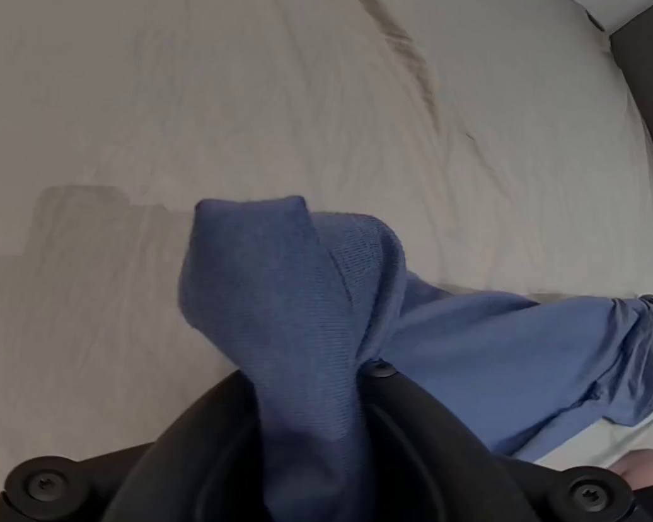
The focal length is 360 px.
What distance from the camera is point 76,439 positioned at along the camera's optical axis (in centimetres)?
14.3

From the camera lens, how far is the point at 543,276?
330 mm

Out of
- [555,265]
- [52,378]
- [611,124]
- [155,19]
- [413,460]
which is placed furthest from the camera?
[611,124]

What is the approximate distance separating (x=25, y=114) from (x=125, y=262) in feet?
0.358

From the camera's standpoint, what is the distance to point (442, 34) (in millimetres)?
339

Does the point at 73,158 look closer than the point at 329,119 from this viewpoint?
Yes

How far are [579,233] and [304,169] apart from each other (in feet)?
1.259

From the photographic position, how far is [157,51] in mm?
189

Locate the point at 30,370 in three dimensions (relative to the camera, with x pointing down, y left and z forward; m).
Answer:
(0.064, 0.146, 0.138)

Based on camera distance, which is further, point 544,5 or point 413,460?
point 544,5

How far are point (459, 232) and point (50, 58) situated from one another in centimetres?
32.5

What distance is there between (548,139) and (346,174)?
0.346m

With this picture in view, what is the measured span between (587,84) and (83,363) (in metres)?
0.953

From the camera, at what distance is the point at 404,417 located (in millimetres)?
72

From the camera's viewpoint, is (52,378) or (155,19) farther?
(155,19)

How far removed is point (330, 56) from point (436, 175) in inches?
5.14

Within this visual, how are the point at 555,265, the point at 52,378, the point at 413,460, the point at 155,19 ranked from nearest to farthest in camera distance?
the point at 413,460 < the point at 52,378 < the point at 155,19 < the point at 555,265

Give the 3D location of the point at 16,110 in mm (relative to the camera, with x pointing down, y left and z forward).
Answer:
(-77, 183, 144)

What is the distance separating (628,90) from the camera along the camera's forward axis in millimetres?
918

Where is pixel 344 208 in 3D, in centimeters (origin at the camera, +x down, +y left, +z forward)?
(-3.4, -1.2, 23.4)

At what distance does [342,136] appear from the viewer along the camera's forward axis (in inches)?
9.60

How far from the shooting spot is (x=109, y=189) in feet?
0.557

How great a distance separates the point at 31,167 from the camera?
0.149 meters
